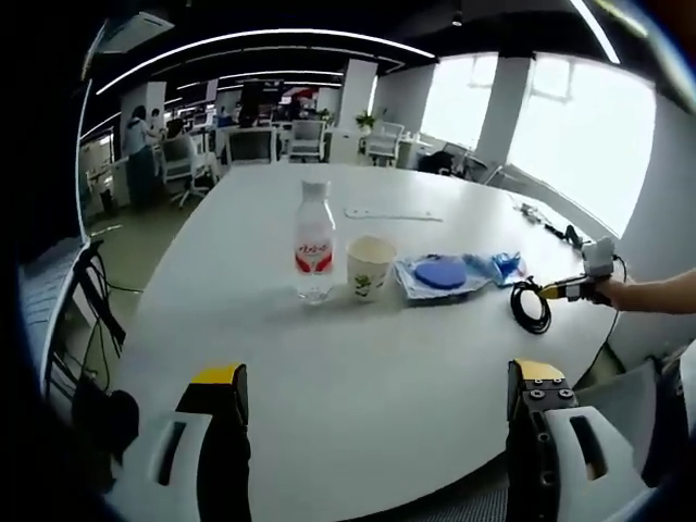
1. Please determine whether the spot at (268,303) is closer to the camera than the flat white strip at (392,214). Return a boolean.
True
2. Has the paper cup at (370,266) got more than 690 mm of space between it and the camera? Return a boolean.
False
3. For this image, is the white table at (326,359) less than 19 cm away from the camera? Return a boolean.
False
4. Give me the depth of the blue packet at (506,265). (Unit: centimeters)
46
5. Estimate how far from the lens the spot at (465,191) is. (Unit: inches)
41
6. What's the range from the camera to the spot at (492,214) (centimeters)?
84
